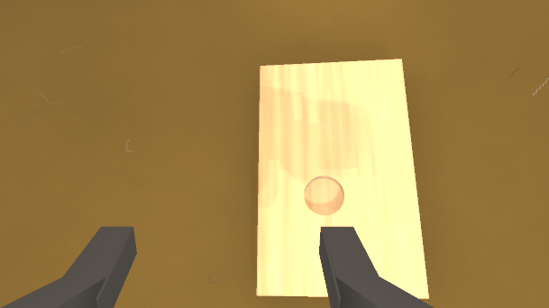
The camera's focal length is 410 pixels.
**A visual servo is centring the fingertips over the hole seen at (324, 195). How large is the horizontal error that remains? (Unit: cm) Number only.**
3.9

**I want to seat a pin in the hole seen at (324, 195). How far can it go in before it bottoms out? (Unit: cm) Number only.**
0.5

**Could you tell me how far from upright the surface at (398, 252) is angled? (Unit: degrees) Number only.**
90

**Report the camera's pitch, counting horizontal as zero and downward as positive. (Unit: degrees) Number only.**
72

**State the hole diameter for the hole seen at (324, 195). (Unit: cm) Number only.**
1.6

